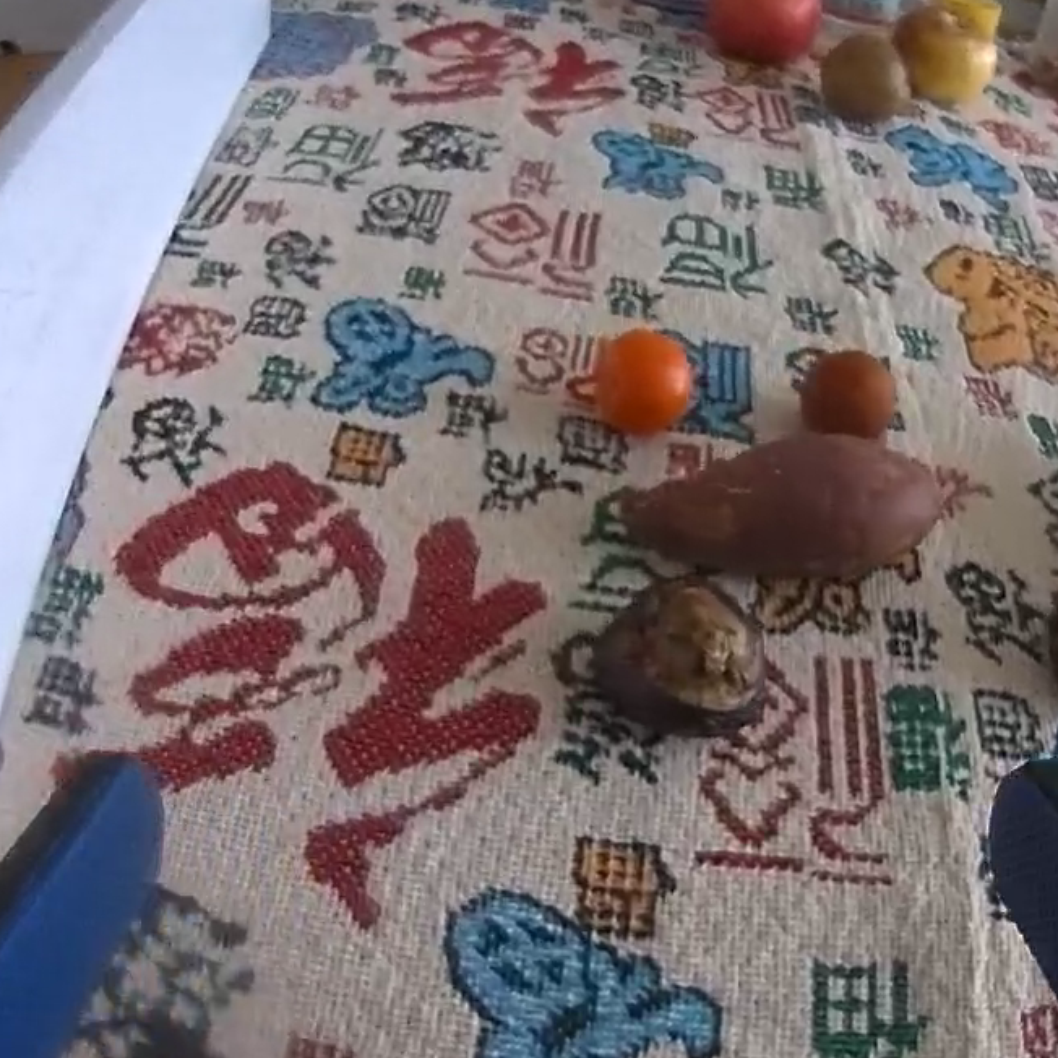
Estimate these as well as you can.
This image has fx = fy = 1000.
[request] Suppose wrapping paper unrolled sideways across the frame reached the sweet potato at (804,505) first and the small orange at (641,380) second. Which edge, left or right, did it start at?
A. right B. left
[reply] A
[request] With focus locked on the red apple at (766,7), does the small orange at (641,380) sit in front of the focus or behind the focus?
A. in front of the focus B. behind the focus
[reply] A
[request] In standard pixel coordinates, does the small orange at (641,380) have a smaller x-coordinate than the sweet potato?
A. yes B. no
[reply] A
[request] If a photographer sorted just the sweet potato and the red apple into near and far layers, would the sweet potato go in the foreground or the background?
A. the foreground B. the background
[reply] A
[request] Is the red apple lost if only the left half of the frame is kept?
A. yes B. no
[reply] A
[request] For someone facing the lens head-on, which arm, left or right, could reach the red apple without crossing their body?
A. left B. right
[reply] A
